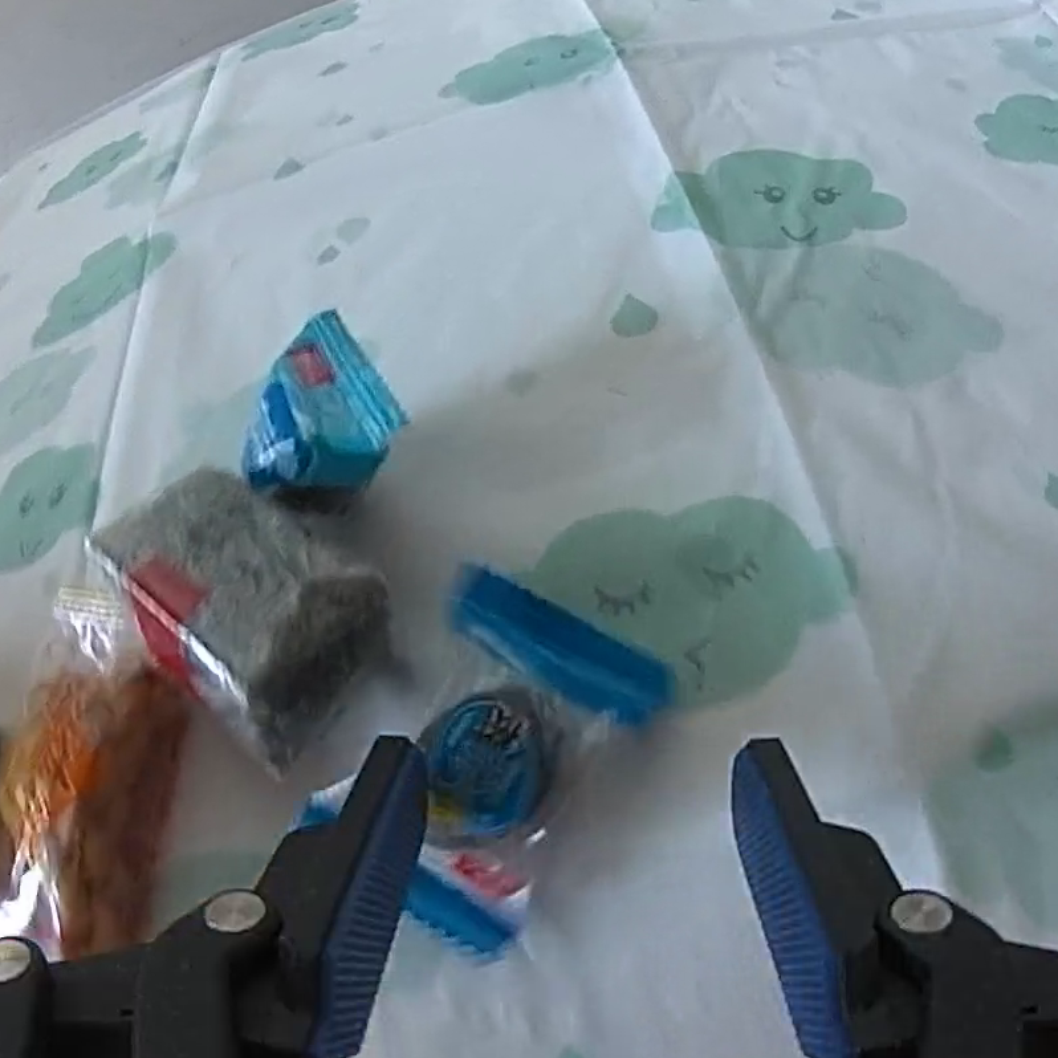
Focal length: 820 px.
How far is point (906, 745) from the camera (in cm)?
13.2
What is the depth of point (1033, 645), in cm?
13.5
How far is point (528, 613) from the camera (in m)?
0.143
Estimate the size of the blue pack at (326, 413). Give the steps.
True size ≈ 3.5 cm
Edges: (283, 495), (361, 349)
Size in pixels = √((361 − 283)² + (495 − 349)²) = 166 px
